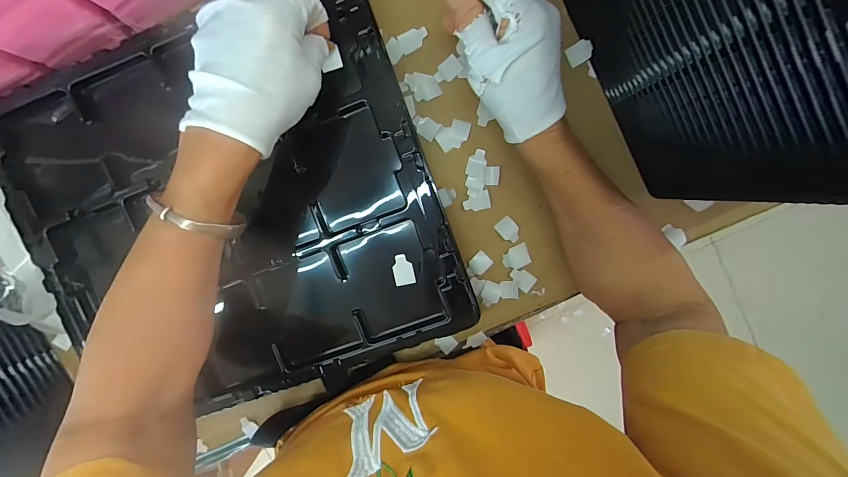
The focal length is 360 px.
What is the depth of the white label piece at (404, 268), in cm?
32.1
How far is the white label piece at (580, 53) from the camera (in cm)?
31.3
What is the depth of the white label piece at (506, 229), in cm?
34.7
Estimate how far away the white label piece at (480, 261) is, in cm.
35.5
